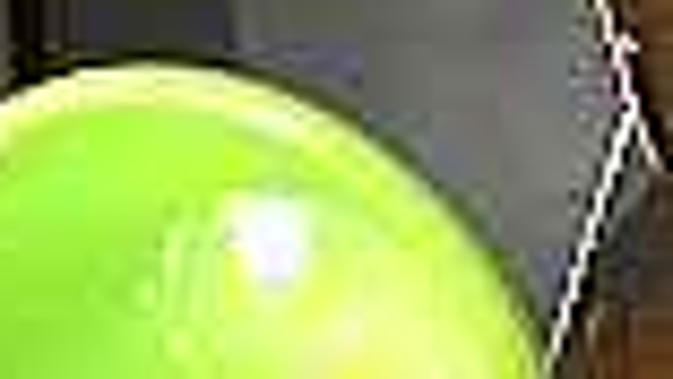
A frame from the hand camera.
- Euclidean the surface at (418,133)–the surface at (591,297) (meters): 0.133
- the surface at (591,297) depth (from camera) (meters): 0.419
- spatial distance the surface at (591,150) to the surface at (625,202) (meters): 0.033
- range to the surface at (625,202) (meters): 0.409
